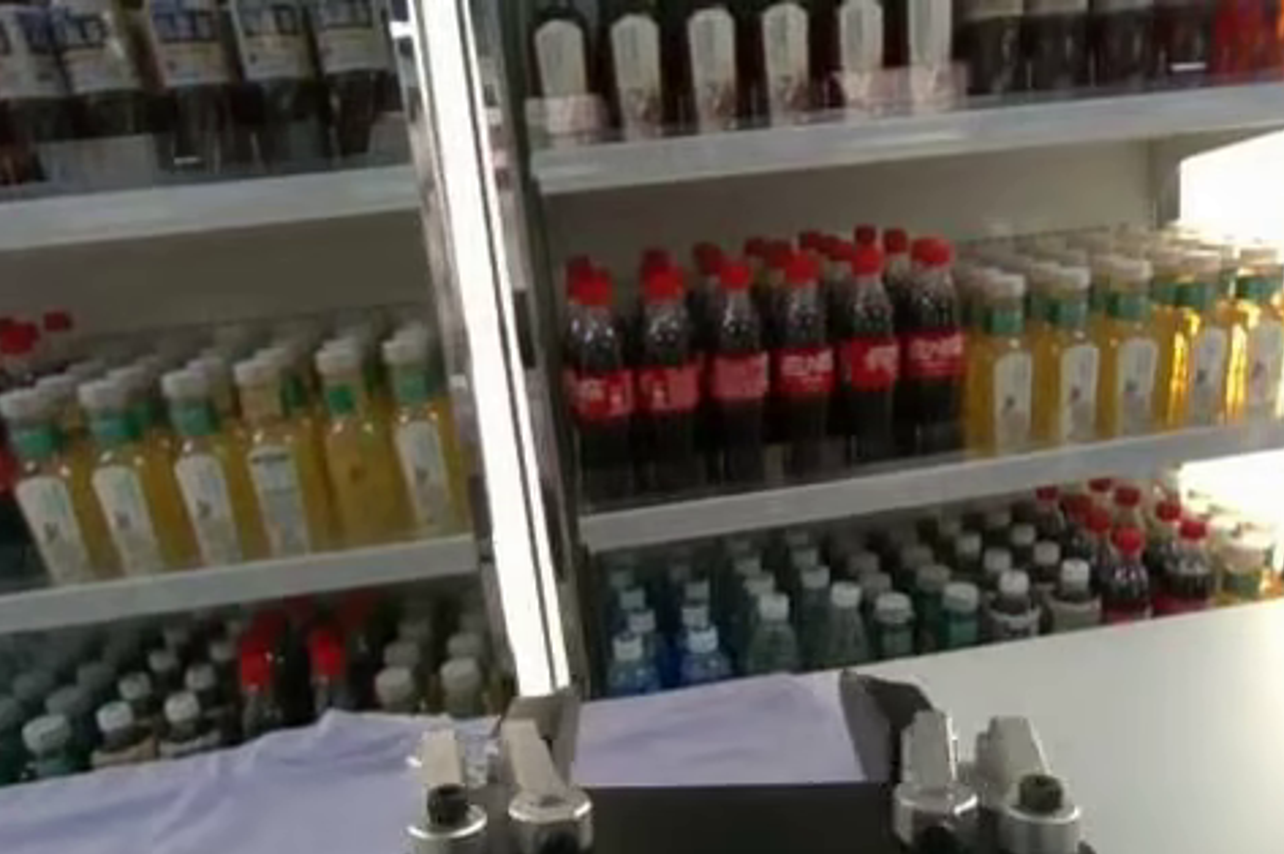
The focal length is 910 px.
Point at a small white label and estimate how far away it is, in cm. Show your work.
Pixel: (118, 485)
Edge pixels: (110, 465), (146, 573)
Size in pixels = sqrt((146 - 110)^2 + (573 - 465)^2) = 114 px
Real size: about 11.1 cm
Distance = focal length * real size / size in pixels = 910 * 11.1 / 114 = 88.6 cm
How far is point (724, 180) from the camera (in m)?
1.204
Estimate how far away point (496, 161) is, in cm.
75.5
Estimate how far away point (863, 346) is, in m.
0.932
